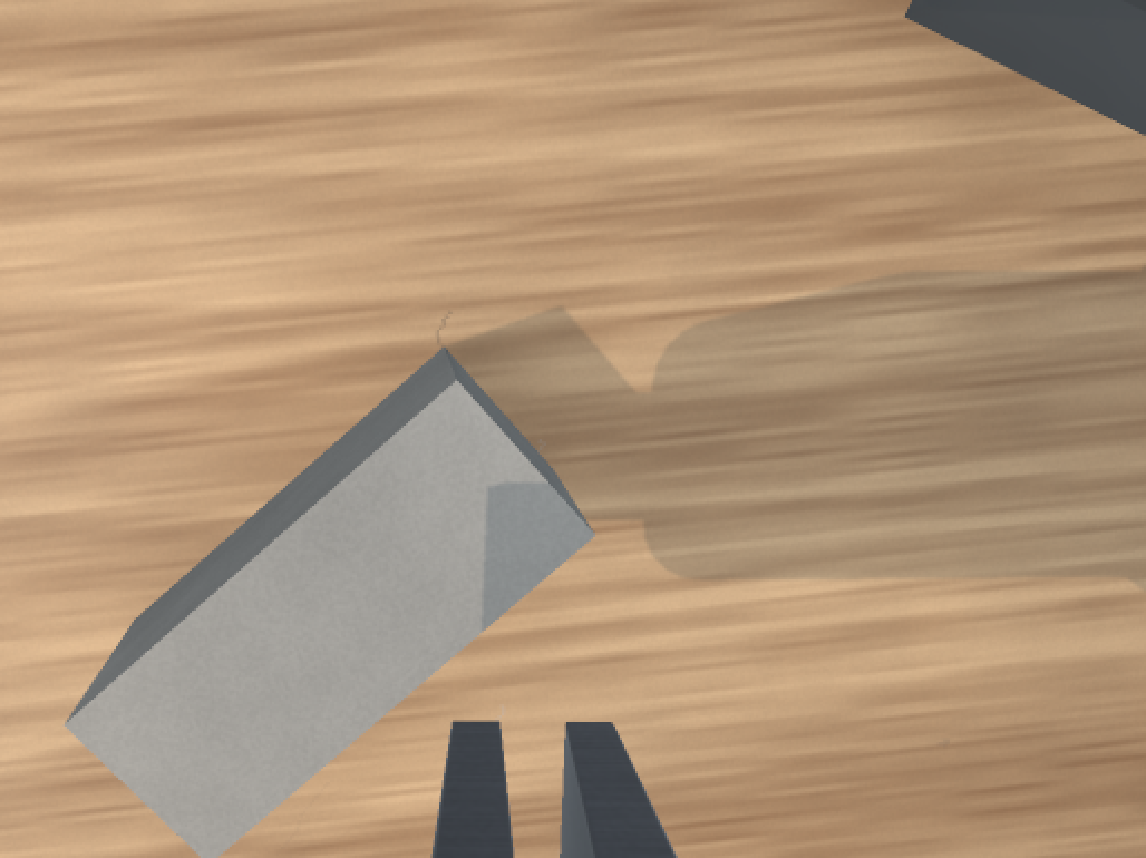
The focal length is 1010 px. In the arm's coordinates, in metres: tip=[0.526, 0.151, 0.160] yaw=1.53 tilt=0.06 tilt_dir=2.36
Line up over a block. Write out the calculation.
Block: at (328, 607)
Where the gripper would land: (470, 553)
Offset right in the image ~ -0.024 m
Offset up in the image ~ 0.006 m (as if seen from straight overhead; perspective puts the point's pixel below the landing spot)
Image right, in the arm's axes = (cos(yaw), sin(yaw)) = (cos(1.53), sin(1.53)) = (0.041, 0.999)
Image up, in the arm's axes = (-sin(yaw), cos(yaw)) = (-0.999, 0.041)
Move = offset right * image right + offset up * image up = -0.024 * (0.041, 0.999) + 0.006 * (-0.999, 0.041) = (-0.007, -0.024) m
Target = tip + move = (0.526, 0.151) + (-0.007, -0.024) = (0.519, 0.127) m
Distance to move = sqrt((-0.007)**2 + (-0.024)**2) = 0.025 m
Lined up to begin with (within 0.02 m)? 0.025 >= 0.02, so no
